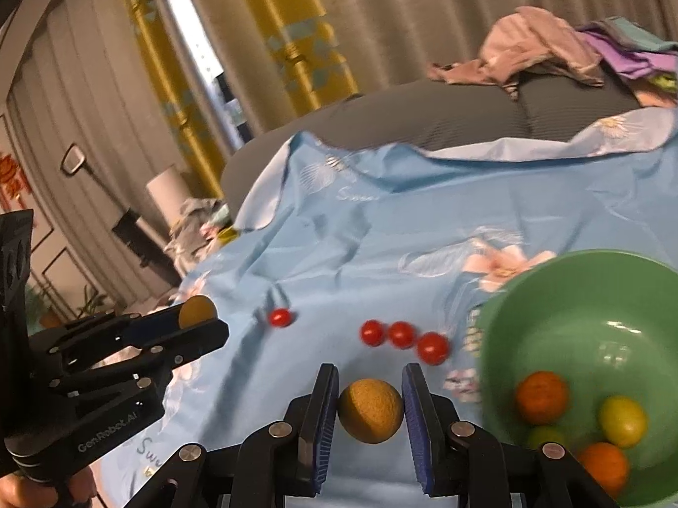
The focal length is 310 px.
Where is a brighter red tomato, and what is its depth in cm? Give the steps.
Pixel: (433, 348)
Endpoints: (425, 363), (440, 334)
Size in pixels = sqrt((440 - 425)^2 + (363 - 334)^2) = 33 px
Actual size: about 3.0 cm
Distance = focal length * actual size / size in pixels = 310 * 3.0 / 33 = 28.2 cm
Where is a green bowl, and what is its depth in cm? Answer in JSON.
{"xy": [614, 322], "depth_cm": 21.1}
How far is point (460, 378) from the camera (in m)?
0.227
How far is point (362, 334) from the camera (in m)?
0.319
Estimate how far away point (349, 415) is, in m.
0.102
